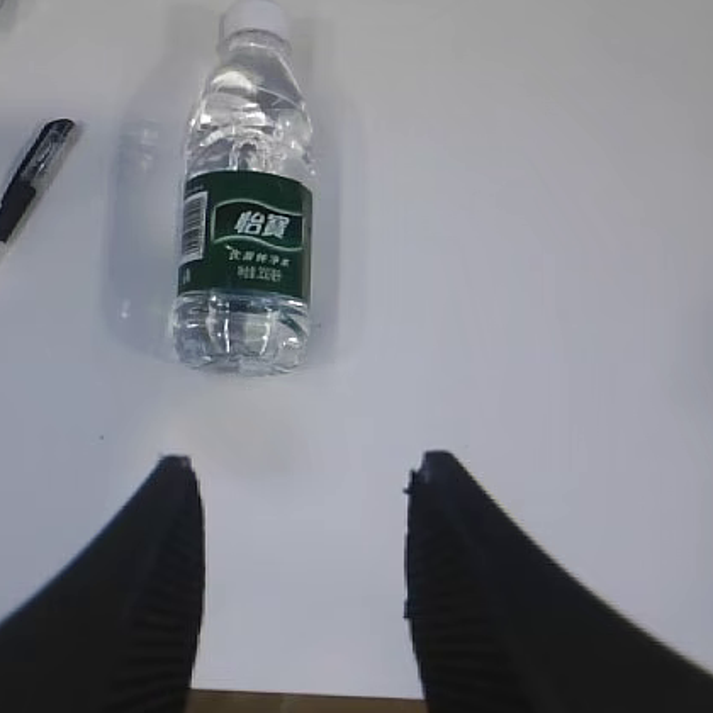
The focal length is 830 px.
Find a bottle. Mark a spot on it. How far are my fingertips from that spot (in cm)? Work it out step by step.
Where the fingertips would meet: at (303, 479), depth ≈ 12.1 cm
Bottle: at (241, 320), depth ≈ 35.3 cm
Ahead = object depth - fingertip depth = 35.3 - 12.1 = 23.2 cm
Right of the fingertips ≈ -2.8 cm
Down from the fingertips ≈ -1.9 cm
Straight-line distance = √(ahead² + right² + down²) = √(23.2² + (-2.8)² + (-1.9)²) = 23.4 cm
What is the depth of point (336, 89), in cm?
44.3
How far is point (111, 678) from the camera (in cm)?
6.8
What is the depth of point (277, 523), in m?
0.388
